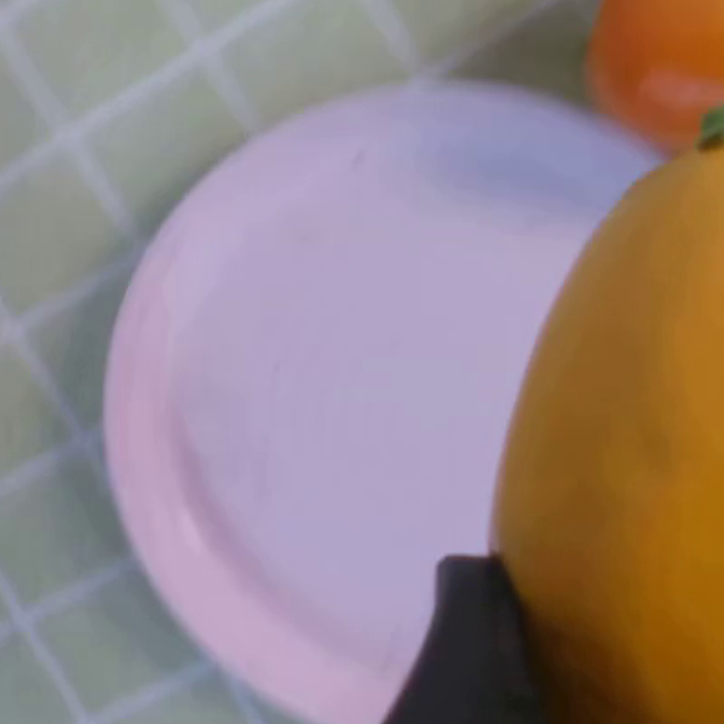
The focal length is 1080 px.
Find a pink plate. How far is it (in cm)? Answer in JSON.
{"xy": [337, 303], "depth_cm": 30.8}
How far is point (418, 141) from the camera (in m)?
0.30
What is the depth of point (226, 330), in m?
0.31
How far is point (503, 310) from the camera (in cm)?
30.1
